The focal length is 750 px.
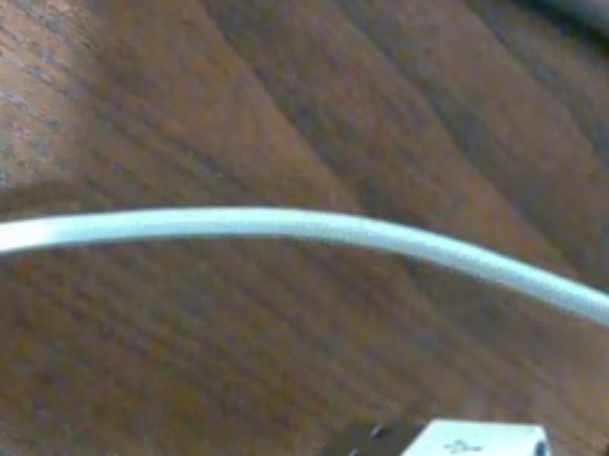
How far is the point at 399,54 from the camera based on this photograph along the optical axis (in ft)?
0.39

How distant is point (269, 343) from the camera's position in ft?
0.36

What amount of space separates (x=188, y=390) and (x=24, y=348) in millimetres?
24

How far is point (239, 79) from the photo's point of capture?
0.11 meters

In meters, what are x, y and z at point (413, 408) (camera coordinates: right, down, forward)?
(0.017, 0.029, 0.122)

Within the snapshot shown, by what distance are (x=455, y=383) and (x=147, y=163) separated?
6.1cm

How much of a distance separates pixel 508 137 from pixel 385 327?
0.04m

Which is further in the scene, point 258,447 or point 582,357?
point 582,357

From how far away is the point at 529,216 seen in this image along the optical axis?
0.13 meters

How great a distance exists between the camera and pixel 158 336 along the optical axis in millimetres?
104

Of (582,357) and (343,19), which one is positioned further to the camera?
(582,357)

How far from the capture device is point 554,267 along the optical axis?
0.13 m

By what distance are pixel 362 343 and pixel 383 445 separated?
0.63 inches

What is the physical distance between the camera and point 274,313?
0.366 ft

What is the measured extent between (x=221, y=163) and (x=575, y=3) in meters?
0.06

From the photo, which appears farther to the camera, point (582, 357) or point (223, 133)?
point (582, 357)

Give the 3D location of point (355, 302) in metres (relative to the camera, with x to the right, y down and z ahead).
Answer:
(0.007, 0.011, 0.117)

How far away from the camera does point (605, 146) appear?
135 millimetres

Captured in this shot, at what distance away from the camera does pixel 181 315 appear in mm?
105

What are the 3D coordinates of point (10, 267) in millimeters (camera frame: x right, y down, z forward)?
(-39, 5, 95)
